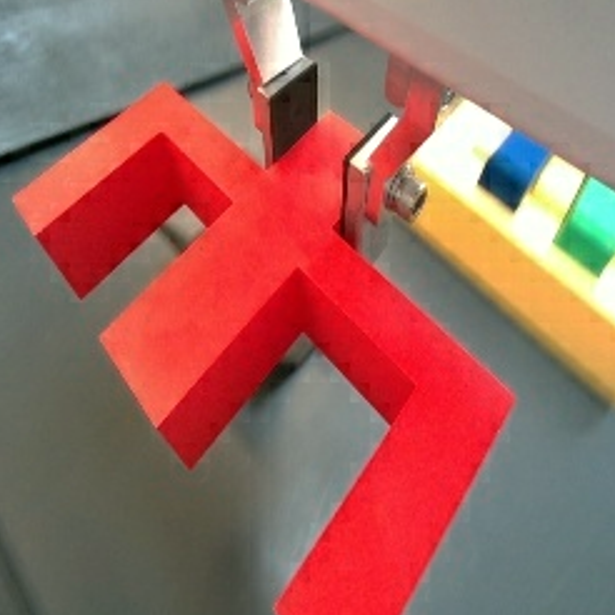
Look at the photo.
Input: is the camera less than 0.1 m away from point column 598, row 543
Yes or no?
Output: No
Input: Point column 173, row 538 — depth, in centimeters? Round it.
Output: Around 21 cm.
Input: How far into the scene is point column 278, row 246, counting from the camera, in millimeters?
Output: 130 mm or so.
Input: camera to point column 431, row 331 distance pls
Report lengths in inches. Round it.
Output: Somewhere near 5 in.
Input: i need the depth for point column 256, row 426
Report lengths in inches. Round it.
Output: It's roughly 10 in from the lens.
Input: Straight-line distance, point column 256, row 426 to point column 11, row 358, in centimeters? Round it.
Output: The distance is about 16 cm.
